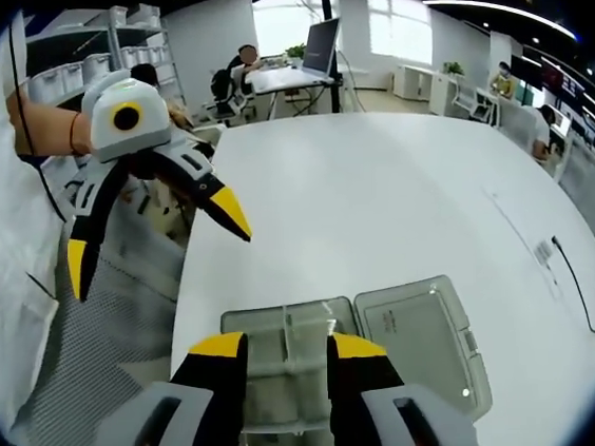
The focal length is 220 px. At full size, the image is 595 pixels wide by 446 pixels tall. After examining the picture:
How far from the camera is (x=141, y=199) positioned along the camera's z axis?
1.63 m

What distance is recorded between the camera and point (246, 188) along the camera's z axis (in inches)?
15.76

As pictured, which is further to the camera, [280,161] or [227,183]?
[280,161]

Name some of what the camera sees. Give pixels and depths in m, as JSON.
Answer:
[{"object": "box", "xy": [266, 400], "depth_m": 0.158}]

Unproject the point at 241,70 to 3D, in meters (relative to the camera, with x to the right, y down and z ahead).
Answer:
(-0.576, -1.644, 1.920)

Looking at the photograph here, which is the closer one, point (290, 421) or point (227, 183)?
point (290, 421)

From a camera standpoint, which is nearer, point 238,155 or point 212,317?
point 212,317

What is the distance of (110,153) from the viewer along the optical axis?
0.12 metres

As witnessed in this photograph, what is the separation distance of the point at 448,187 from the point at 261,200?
36.0 centimetres

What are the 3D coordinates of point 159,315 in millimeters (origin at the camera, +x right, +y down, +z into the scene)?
(-179, 119, 232)

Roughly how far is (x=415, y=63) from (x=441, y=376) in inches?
219.68

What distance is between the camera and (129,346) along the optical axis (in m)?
0.17

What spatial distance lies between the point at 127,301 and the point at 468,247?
18.51 inches

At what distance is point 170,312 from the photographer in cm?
25.1

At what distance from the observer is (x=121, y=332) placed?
17.1 centimetres

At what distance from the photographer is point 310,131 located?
0.57 meters

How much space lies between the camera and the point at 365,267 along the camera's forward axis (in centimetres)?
25.9

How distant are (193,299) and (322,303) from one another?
0.533 feet
